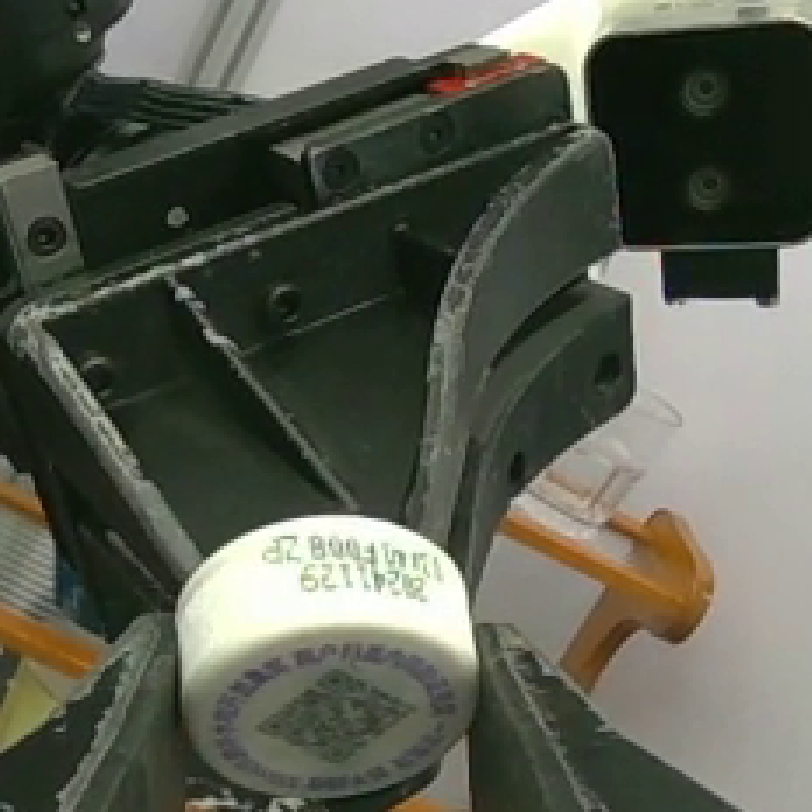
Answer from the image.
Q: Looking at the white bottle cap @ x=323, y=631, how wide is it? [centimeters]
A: Around 2.8 centimeters across.
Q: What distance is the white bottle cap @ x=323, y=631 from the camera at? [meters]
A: It's roughly 0.123 meters from the lens.
